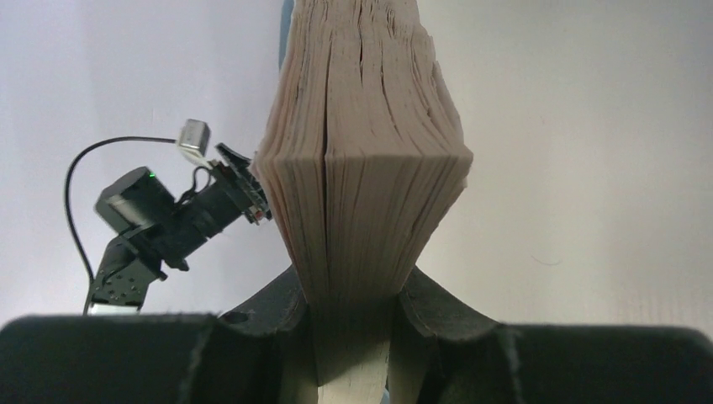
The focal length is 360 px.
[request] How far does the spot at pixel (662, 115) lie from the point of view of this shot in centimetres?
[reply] Around 18.4 cm
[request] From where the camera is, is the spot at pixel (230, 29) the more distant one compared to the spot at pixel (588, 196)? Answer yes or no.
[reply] Yes
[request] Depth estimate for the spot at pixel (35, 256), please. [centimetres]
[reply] Around 72.5 cm
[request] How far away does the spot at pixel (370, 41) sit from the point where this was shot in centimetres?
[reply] Around 8.7 cm
